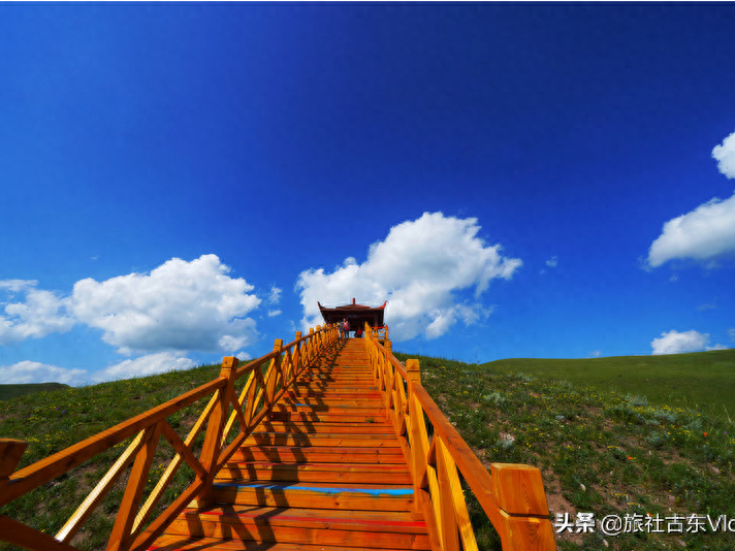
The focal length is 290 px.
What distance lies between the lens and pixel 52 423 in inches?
273

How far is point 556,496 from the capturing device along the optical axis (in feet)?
17.2

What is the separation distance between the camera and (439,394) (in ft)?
29.7

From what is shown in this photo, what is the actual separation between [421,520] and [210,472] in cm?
251

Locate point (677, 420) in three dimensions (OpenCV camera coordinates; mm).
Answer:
(7956, 3862, 7684)

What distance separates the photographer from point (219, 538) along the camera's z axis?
2899mm

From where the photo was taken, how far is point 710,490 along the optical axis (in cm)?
534

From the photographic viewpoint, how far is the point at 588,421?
7751mm

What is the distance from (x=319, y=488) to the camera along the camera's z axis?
3413mm

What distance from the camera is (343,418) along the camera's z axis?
18.2ft

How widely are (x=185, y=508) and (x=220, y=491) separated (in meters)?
0.38

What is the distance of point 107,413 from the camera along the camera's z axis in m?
7.54

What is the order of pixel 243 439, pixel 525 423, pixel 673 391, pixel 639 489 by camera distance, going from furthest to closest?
pixel 673 391
pixel 525 423
pixel 639 489
pixel 243 439

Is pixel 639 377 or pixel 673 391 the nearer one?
pixel 673 391

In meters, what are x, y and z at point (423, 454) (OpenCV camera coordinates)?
(0.60, 2.02, 3.17)

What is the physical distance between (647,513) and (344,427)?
5.15m

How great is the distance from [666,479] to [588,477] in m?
1.39

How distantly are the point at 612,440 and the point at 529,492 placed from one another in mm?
8130

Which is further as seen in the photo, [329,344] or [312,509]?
[329,344]

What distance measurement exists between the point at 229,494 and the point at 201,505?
306 millimetres

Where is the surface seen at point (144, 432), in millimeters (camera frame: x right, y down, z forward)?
(-2011, 1445, 2472)

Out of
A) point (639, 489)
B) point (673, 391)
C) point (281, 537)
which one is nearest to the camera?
point (281, 537)

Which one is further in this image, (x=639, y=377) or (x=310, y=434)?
(x=639, y=377)
